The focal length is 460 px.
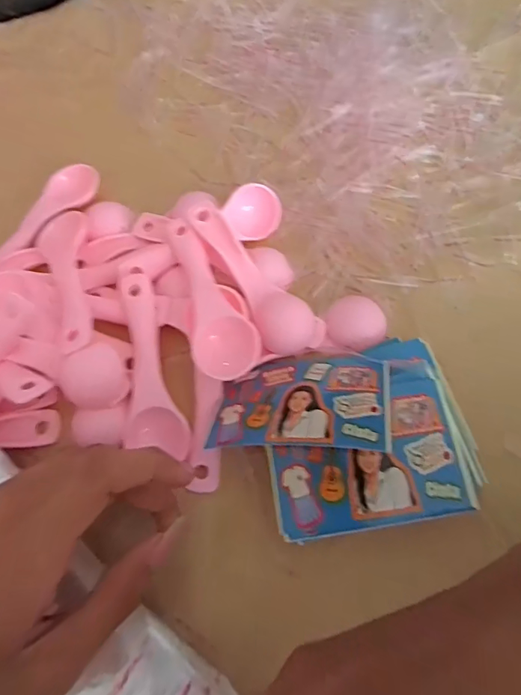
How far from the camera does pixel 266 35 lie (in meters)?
0.357

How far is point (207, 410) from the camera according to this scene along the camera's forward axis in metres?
0.268

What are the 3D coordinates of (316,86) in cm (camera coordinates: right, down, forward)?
(4.2, -19.7, 32.6)

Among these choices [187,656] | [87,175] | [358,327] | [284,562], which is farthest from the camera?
[87,175]

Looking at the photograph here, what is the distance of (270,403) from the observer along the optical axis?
25.1 centimetres

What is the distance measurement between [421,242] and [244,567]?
21.3cm

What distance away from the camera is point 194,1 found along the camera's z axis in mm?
384

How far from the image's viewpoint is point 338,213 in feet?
0.980

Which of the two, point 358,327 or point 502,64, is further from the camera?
point 502,64

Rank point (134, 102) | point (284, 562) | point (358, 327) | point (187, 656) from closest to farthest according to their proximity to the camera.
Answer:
point (187, 656), point (284, 562), point (358, 327), point (134, 102)

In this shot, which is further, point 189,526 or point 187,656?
point 189,526

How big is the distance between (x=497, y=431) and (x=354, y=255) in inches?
5.03

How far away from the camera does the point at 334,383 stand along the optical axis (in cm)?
24.9

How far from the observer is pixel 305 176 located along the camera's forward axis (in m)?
0.311

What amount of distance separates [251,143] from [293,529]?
0.829 ft

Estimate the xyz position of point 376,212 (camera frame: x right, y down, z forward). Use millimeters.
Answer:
(77, -90, 299)

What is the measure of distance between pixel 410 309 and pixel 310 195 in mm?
100

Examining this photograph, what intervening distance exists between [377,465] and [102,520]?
0.476ft

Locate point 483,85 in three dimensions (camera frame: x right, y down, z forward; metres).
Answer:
(0.168, -0.197, 0.326)

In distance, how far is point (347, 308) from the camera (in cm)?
28.4

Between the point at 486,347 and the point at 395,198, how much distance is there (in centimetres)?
11.0

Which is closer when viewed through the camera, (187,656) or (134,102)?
(187,656)

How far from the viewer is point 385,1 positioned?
360 millimetres
